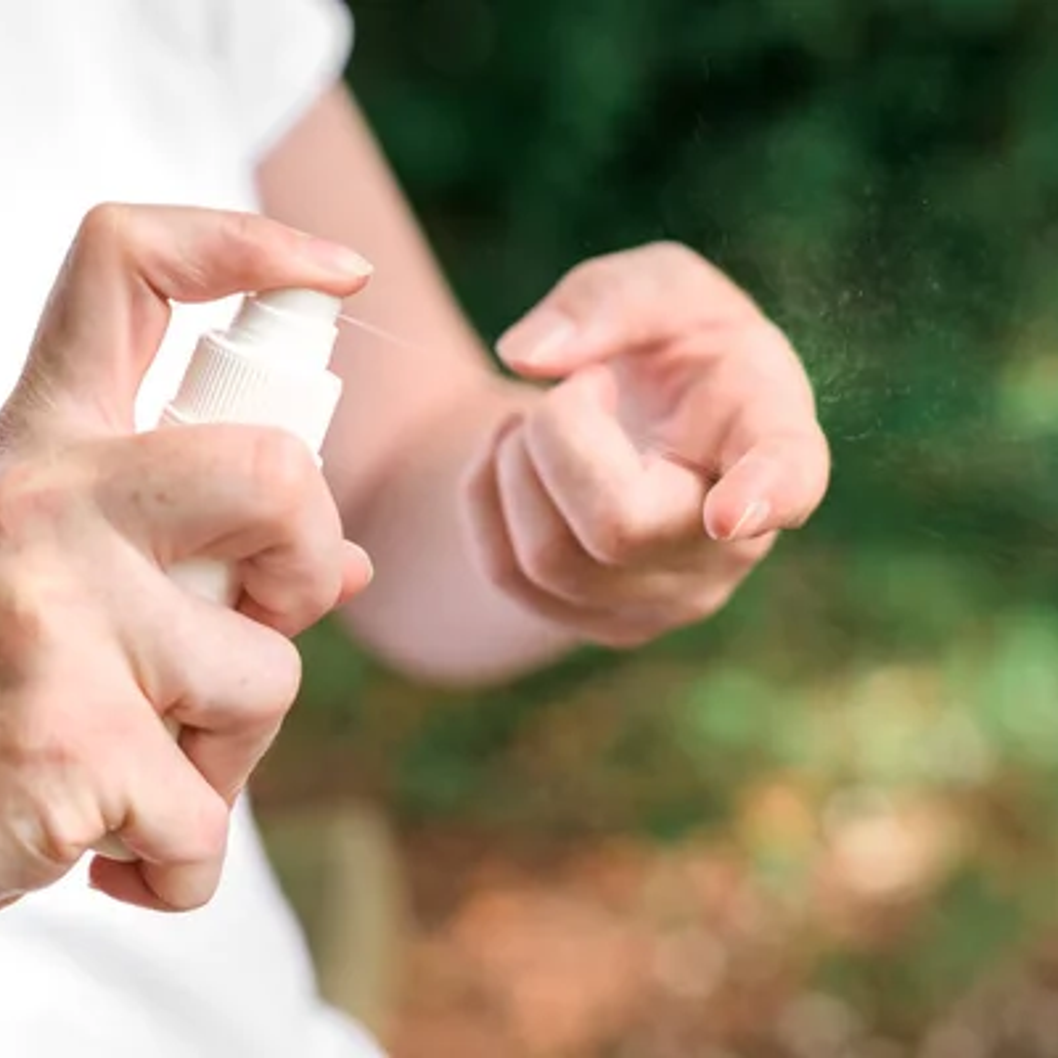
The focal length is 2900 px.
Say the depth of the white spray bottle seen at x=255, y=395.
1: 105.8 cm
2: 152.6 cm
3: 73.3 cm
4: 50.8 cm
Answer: 4: 50.8 cm
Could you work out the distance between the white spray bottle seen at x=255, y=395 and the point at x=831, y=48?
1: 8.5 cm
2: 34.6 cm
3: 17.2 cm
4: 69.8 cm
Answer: 3: 17.2 cm
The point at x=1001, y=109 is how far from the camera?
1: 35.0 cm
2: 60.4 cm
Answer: 2: 60.4 cm
